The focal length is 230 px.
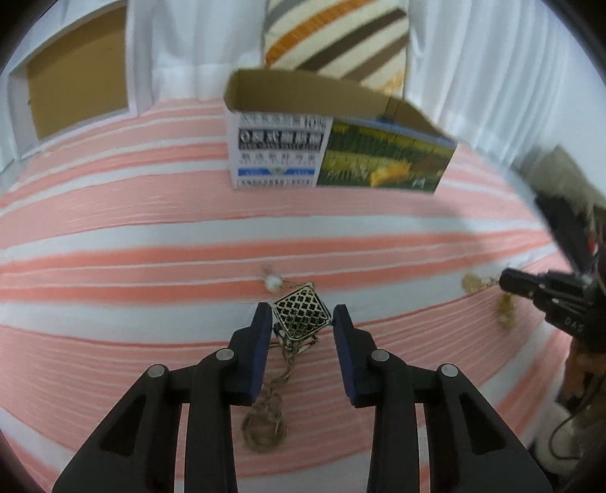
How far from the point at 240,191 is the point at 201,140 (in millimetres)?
149

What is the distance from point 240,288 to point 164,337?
0.200 feet

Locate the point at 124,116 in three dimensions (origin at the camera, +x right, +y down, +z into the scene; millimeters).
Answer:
(-388, -294, 338)

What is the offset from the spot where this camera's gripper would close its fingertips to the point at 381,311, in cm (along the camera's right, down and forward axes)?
(5.8, 0.9, 2.7)

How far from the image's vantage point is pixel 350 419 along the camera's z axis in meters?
0.105

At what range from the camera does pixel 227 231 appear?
7.23 inches

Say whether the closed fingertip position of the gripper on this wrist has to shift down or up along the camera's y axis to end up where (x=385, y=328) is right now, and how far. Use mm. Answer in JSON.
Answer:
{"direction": "down", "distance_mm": 19}

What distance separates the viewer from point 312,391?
0.377ft

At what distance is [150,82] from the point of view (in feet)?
1.183

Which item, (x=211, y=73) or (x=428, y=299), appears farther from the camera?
(x=211, y=73)

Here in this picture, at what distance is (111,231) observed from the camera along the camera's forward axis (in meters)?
0.160

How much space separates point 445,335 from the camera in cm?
14.9

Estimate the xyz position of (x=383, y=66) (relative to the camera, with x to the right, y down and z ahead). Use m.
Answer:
(0.205, -0.459, 0.422)

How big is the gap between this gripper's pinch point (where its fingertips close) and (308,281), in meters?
0.037

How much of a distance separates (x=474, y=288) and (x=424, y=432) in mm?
154

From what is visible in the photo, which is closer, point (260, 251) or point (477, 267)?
point (260, 251)

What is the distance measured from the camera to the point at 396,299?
166 mm

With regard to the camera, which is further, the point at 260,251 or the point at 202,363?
the point at 260,251

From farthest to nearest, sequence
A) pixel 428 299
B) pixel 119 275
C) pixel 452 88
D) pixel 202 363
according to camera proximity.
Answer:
pixel 452 88, pixel 428 299, pixel 119 275, pixel 202 363

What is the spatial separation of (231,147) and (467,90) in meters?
0.867

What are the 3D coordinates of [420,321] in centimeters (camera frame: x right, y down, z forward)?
(9.1, 5.4, 15.5)

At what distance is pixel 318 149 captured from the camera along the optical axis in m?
0.206

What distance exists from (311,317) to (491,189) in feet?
1.827

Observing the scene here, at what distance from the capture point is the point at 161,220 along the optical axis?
0.179 meters

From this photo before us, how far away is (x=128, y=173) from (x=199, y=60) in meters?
0.350

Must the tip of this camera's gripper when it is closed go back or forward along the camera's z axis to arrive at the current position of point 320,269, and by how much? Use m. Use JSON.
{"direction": "forward", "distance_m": 0.042}

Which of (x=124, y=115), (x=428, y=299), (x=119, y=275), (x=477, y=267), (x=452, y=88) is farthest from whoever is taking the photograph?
(x=452, y=88)
